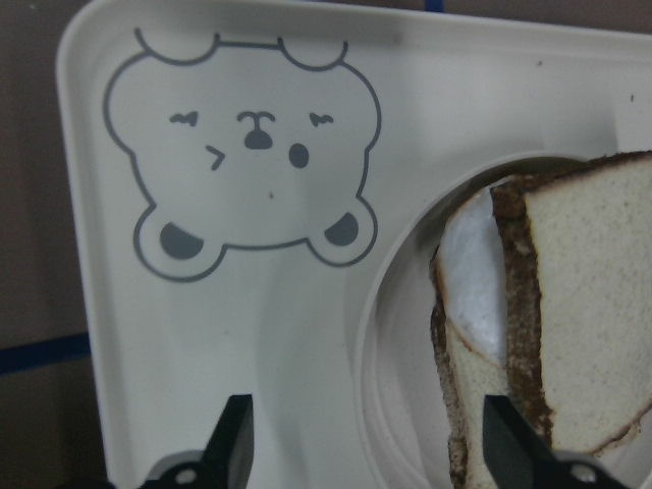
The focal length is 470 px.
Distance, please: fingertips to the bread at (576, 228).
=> Distance is 11.3 cm.
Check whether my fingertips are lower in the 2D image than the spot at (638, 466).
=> No.
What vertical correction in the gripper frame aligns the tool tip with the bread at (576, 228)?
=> Shift 6.1 cm up.
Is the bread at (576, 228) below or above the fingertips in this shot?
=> The bread at (576, 228) appears above the fingertips in the shot.
